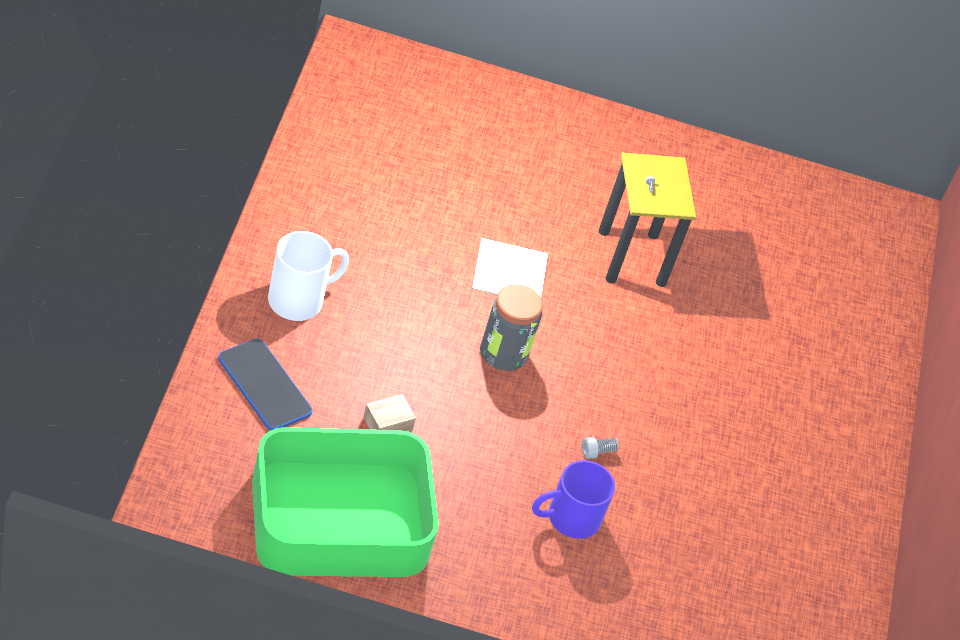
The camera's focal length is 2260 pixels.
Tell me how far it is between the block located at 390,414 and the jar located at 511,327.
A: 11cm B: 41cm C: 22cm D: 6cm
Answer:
C: 22cm
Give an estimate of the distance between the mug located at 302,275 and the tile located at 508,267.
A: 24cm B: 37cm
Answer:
B: 37cm
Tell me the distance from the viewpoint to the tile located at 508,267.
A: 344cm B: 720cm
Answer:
A: 344cm
